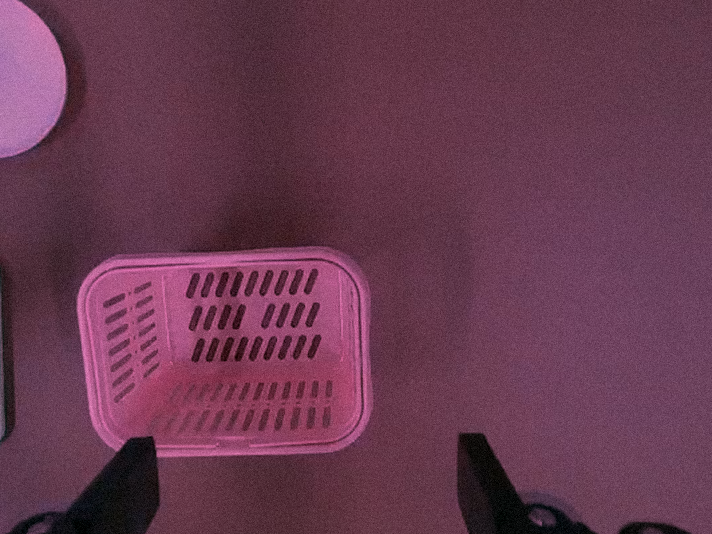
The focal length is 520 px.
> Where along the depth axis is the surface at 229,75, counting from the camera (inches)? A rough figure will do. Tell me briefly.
Roughly 23 inches from the viewpoint.
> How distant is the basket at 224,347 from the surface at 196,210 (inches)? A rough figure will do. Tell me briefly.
About 7 inches, straight-line.
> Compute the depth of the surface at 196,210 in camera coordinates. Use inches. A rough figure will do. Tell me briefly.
Approximately 24 inches.
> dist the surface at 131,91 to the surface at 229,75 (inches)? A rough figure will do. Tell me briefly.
I get 5 inches.
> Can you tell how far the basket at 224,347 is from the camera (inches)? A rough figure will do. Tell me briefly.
About 25 inches.
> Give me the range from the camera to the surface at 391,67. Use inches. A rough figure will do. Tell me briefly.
Around 23 inches.
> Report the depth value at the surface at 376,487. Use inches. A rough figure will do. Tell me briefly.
Estimated at 26 inches.
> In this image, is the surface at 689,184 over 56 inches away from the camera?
No.
